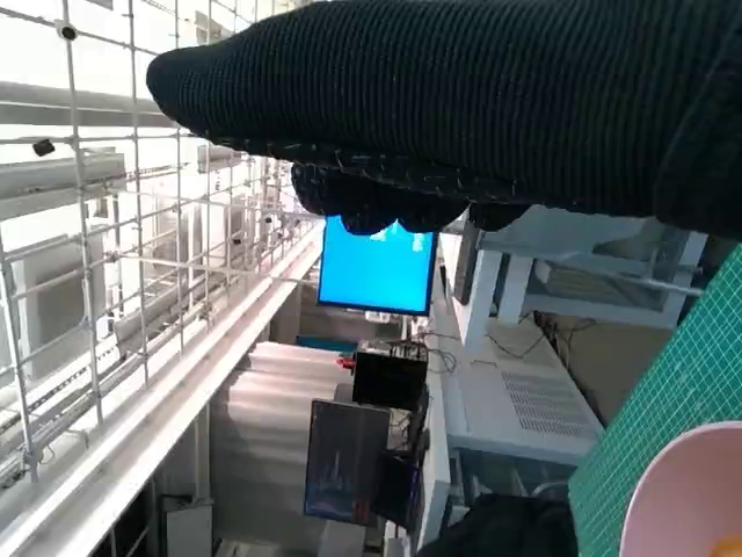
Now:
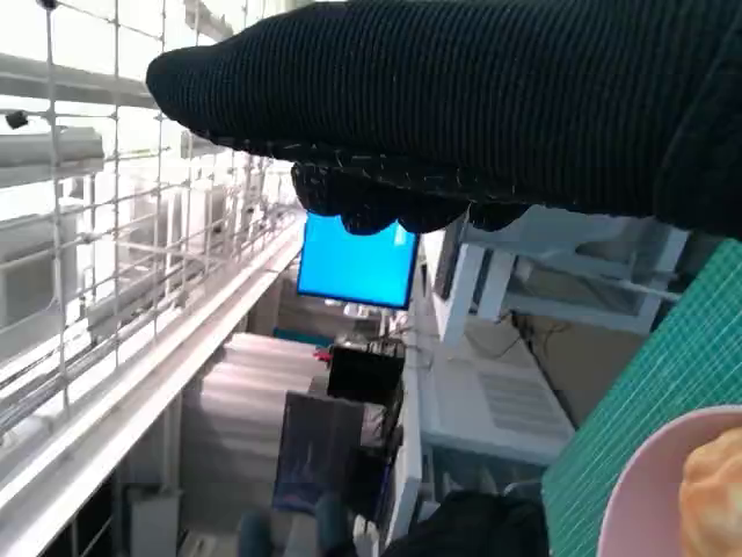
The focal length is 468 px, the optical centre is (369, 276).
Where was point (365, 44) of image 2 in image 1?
moved
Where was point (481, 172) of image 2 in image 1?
on the gripper
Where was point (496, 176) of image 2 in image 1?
on the gripper
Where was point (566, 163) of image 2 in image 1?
on the gripper
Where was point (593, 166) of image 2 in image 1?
on the gripper
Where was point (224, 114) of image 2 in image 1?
on the gripper
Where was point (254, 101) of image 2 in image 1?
on the gripper
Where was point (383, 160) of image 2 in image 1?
on the gripper
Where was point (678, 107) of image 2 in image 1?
on the gripper
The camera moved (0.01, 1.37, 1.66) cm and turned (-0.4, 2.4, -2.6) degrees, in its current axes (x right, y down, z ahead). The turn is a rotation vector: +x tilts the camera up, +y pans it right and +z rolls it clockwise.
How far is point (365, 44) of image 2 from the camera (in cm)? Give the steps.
In image 1: it moved, so can't triangulate
Depth by eye ≈ 6.3 cm
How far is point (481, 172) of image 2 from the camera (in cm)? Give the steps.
In image 1: it moves with the camera, so can't triangulate
Depth by eye ≈ 6.3 cm
